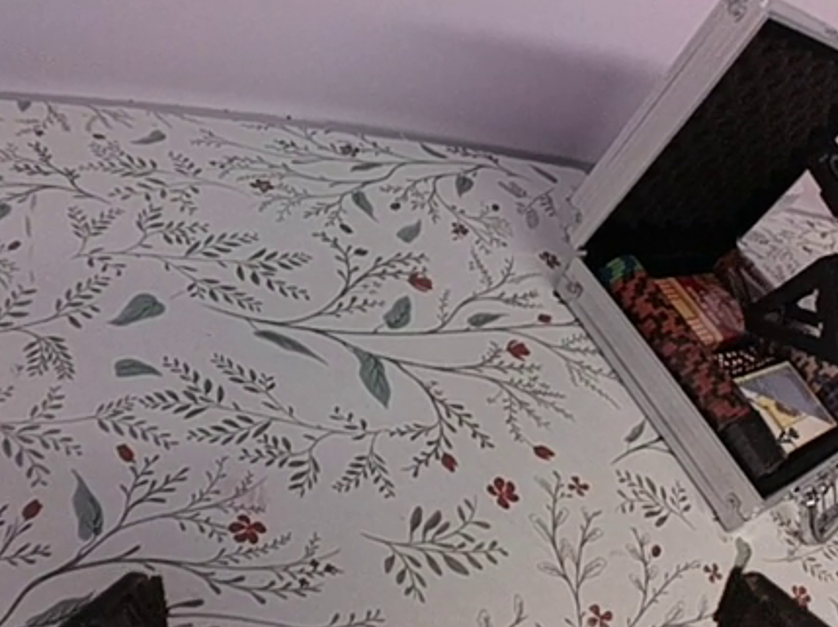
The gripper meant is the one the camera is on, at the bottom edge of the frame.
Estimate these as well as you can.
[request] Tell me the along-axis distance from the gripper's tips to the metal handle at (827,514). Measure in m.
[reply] Looks like 0.208 m.
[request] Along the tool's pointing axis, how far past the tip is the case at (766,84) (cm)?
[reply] 31.2 cm from the fingertips.
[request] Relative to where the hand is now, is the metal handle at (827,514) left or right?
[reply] From what I can see, right.
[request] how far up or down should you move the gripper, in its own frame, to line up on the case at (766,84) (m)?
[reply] For the arm to point straight at the case at (766,84), its up/down shift in the end effector's frame is 0.041 m up.
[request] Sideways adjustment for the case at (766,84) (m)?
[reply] 0.195 m right or so.
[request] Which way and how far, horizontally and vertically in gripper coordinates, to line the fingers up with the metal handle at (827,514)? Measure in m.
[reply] Move the gripper 0.255 m right and 0.212 m down.
